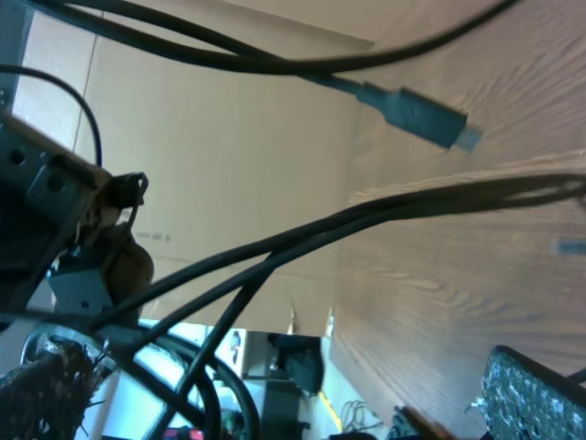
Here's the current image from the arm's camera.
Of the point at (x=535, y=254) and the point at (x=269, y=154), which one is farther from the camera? The point at (x=269, y=154).
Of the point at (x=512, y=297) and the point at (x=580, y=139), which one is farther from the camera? The point at (x=512, y=297).
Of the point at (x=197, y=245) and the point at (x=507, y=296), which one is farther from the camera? The point at (x=197, y=245).
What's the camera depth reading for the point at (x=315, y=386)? 3583 mm.
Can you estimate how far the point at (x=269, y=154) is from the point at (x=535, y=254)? 704 mm.
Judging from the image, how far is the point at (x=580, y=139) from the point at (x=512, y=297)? 177 mm.
